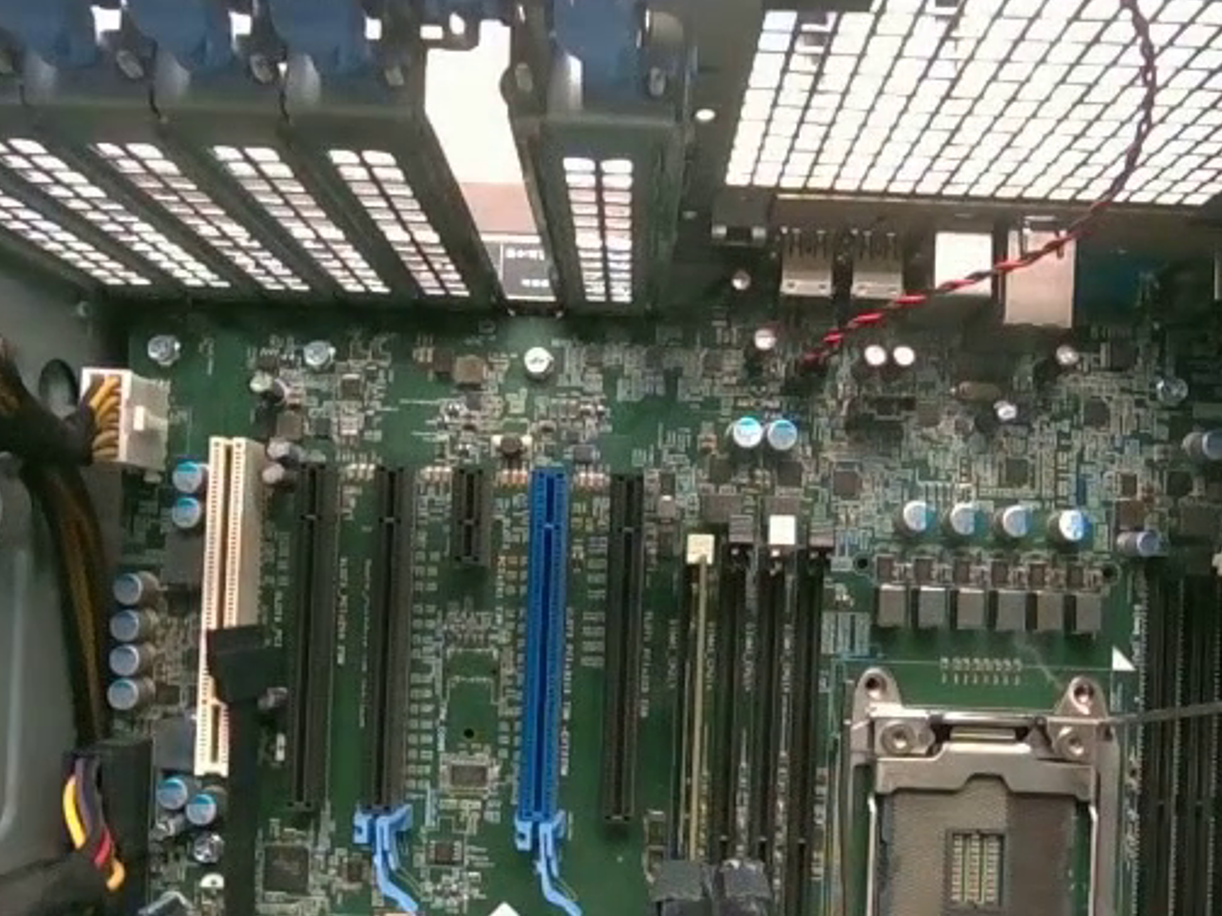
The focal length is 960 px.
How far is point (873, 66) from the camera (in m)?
0.168
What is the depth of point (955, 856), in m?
0.253
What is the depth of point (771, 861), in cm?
25.3
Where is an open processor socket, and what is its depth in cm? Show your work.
Location: (985, 856)
Edges: (870, 836), (1115, 843)
Span in the image = √((1115 − 870)² + (843 − 836)²) = 245 px
Actual span ≈ 6.6 cm
Depth = focal length × actual span ÷ span in the image = 960 × 6.6 ÷ 245 = 25.9 cm
